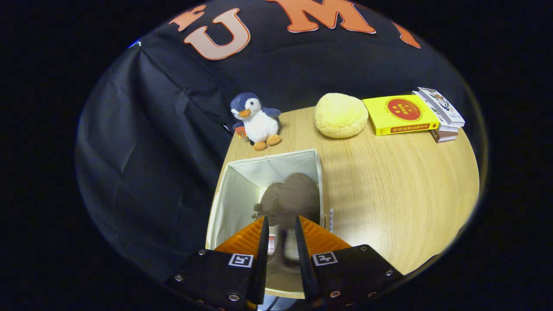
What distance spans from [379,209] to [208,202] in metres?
0.848

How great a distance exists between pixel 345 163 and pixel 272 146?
0.260 metres

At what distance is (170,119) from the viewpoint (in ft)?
1.811

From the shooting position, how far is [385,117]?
0.333m

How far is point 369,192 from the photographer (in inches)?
11.61

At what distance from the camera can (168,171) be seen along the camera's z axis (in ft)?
1.839

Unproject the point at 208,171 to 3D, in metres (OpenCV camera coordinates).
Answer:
(-0.439, 0.074, 0.778)

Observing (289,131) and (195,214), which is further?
(195,214)

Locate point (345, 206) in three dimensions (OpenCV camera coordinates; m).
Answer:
(0.158, 0.127, 0.302)

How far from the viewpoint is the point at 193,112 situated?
0.643 metres

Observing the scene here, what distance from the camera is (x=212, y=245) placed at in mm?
190

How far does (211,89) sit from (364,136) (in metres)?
0.756

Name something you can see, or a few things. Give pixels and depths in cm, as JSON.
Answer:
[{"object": "open white fabric storage box", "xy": [233, 194], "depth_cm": 27.4}, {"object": "plush penguin", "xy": [256, 121], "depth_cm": 43.9}, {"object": "round yellow cushion", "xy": [340, 115], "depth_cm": 33.2}, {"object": "light wooden table", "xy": [388, 190], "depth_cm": 27.3}]

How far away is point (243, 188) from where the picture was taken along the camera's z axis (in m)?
0.310

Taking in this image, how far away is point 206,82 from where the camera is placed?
0.558m

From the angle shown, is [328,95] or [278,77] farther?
[278,77]

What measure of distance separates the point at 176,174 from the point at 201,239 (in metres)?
0.451

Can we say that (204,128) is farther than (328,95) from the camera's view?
Yes
